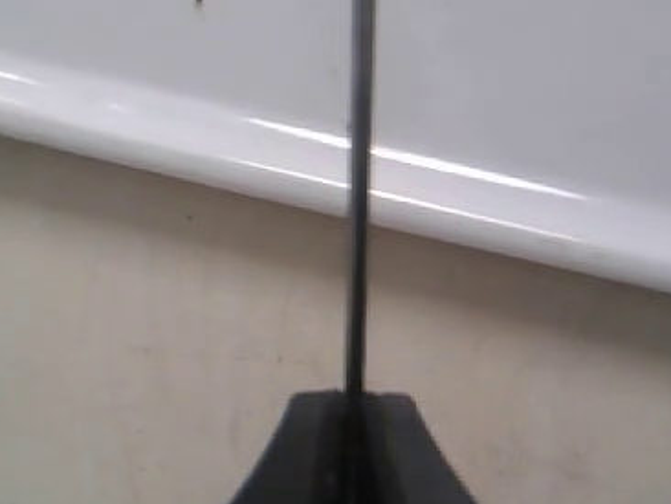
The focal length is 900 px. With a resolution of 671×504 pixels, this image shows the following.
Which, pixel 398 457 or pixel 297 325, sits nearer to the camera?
pixel 398 457

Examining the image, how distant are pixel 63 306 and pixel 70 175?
29mm

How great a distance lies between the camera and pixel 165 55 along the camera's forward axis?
200mm

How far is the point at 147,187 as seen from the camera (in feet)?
0.656

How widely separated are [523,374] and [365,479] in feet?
0.334

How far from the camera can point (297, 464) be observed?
0.312 ft

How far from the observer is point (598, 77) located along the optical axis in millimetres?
196

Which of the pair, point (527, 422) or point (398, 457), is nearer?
point (398, 457)

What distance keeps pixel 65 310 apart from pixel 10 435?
29 millimetres

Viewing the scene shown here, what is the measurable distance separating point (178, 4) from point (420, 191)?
6.9cm

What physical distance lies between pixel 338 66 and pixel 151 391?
0.268 feet

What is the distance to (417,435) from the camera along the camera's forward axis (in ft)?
0.337

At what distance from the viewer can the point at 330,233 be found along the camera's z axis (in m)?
0.197

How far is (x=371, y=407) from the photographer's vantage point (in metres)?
0.110

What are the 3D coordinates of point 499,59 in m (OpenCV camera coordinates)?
(0.036, -0.042, 0.197)

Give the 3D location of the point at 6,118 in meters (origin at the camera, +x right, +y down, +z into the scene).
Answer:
(-0.070, -0.029, 0.194)

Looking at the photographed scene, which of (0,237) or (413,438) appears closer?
(413,438)

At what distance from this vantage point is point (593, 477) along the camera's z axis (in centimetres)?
19.0

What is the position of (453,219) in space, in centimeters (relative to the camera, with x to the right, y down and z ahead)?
(2.5, -0.7, 18.8)

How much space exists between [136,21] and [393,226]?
0.074m

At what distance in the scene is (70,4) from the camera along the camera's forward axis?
0.203 meters
